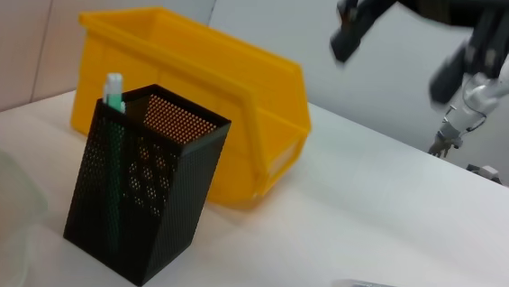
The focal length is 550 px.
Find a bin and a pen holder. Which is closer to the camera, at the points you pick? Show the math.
Bin: at (199, 50), depth: about 60.2 cm
Pen holder: at (151, 156), depth: about 35.0 cm
Compare the depths: 35.0 < 60.2
Closer to the camera: pen holder
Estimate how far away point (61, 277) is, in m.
0.362
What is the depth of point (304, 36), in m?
0.887
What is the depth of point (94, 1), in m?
0.614
